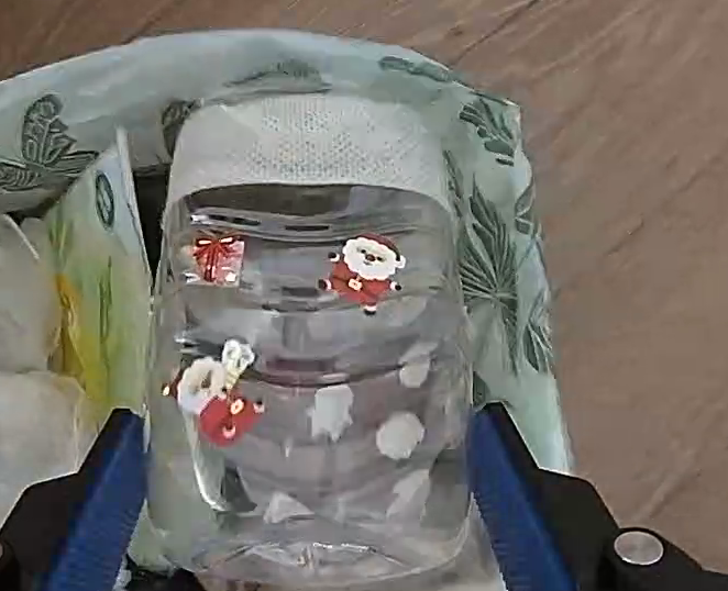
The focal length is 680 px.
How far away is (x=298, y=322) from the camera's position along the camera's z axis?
0.116 m

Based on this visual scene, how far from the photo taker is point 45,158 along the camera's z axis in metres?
0.170

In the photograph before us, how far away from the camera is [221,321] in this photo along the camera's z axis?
11.6cm

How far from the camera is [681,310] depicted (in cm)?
36.1

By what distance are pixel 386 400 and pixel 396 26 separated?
0.311 meters

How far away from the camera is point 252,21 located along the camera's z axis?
37.9 cm

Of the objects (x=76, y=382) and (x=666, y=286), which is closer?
(x=76, y=382)

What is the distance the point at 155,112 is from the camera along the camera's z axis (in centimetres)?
15.4

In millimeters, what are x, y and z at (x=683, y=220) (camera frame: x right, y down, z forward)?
(186, -41, 362)

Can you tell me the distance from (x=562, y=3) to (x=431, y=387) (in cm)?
33.0

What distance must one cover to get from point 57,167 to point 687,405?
0.346 metres

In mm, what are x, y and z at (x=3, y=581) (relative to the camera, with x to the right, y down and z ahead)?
(-42, 35, 67)

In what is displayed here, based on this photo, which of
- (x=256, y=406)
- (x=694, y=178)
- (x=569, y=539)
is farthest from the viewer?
(x=694, y=178)

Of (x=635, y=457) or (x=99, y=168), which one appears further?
(x=635, y=457)

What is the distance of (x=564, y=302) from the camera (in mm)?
366

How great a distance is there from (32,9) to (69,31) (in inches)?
1.53

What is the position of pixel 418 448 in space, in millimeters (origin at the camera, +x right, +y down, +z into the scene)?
(10, 27, 119)

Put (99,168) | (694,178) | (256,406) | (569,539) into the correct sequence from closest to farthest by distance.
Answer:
(569,539) < (256,406) < (99,168) < (694,178)

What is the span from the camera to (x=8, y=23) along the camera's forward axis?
1.278 feet

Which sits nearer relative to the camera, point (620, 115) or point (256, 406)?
point (256, 406)

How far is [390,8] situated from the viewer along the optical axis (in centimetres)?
37.4

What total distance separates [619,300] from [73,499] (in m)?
0.334

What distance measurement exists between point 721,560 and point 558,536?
36.5cm
